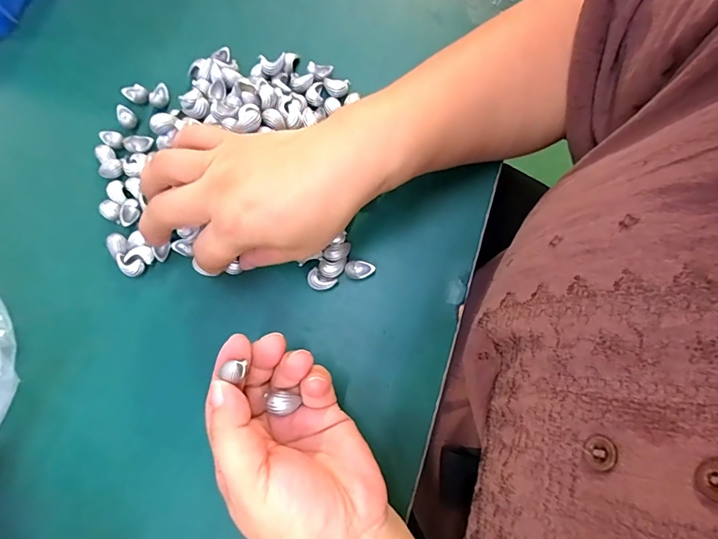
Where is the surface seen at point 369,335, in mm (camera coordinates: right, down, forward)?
(7, 45, 290)

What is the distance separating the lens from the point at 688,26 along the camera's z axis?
187 millimetres

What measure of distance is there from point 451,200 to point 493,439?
0.165 m

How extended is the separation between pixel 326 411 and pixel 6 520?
0.220m

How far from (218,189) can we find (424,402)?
0.598ft

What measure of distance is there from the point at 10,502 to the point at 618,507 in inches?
13.41

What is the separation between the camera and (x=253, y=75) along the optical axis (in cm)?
32.1

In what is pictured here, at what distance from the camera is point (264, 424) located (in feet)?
0.764

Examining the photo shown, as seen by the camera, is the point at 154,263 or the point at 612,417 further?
the point at 154,263

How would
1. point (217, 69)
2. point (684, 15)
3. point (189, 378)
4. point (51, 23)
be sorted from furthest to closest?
point (51, 23)
point (217, 69)
point (189, 378)
point (684, 15)

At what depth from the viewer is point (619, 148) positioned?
0.707 feet

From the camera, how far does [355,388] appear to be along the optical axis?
0.281 m

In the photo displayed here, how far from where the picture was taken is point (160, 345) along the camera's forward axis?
11.49 inches

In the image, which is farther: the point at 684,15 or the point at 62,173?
the point at 62,173

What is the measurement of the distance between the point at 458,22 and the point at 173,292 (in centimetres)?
30.3

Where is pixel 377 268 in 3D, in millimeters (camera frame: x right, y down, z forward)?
(13, -1, 297)

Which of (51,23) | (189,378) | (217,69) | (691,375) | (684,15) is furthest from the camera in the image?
(51,23)

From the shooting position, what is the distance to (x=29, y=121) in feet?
1.084

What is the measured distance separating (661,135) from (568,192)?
4.6 centimetres

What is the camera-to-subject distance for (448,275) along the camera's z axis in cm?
29.5

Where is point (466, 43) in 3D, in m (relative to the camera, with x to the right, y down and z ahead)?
(0.067, -0.141, 0.265)

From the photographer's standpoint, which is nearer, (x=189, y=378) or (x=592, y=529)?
(x=592, y=529)

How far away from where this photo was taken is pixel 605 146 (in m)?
0.228
